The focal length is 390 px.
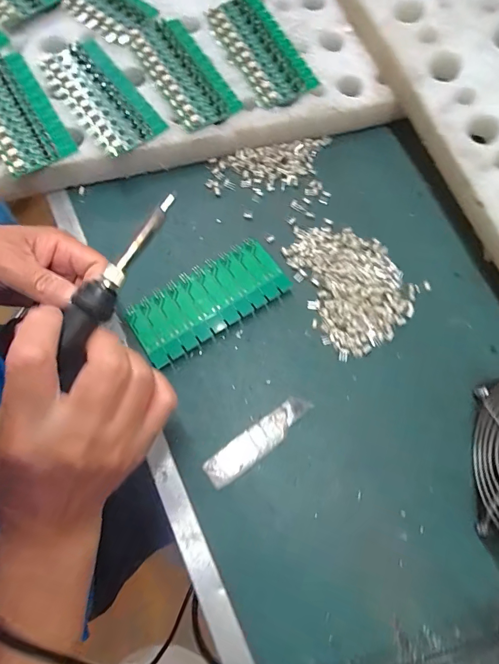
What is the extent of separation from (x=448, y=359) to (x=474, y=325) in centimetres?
4.5

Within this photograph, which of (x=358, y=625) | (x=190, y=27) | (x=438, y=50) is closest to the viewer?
(x=358, y=625)

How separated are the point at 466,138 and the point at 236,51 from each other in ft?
0.781

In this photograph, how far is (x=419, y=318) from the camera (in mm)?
356

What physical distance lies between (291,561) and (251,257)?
0.253 m

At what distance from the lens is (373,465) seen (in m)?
0.315

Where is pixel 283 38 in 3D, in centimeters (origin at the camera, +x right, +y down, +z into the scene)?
(3.5, -30.2, 40.0)

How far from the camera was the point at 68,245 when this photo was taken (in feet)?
0.910

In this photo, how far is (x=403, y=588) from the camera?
28.9cm

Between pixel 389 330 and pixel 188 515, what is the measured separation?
227 millimetres

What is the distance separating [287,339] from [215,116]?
0.225 metres

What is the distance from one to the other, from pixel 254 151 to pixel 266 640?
16.39 inches

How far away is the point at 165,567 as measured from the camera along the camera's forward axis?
104.3cm

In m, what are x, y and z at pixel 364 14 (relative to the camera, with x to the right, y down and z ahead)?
(0.113, -0.313, 0.383)

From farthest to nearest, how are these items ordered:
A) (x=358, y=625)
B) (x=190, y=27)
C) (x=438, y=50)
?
1. (x=190, y=27)
2. (x=438, y=50)
3. (x=358, y=625)

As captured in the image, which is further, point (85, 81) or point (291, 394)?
point (85, 81)

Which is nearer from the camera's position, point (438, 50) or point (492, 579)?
point (492, 579)

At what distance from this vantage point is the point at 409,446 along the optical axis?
0.321m

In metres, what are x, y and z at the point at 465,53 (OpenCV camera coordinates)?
(0.198, -0.255, 0.356)

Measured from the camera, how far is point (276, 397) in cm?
32.8

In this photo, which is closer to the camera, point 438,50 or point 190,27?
point 438,50

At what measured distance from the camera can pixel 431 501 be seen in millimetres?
306

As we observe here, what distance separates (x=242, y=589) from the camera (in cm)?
28.2
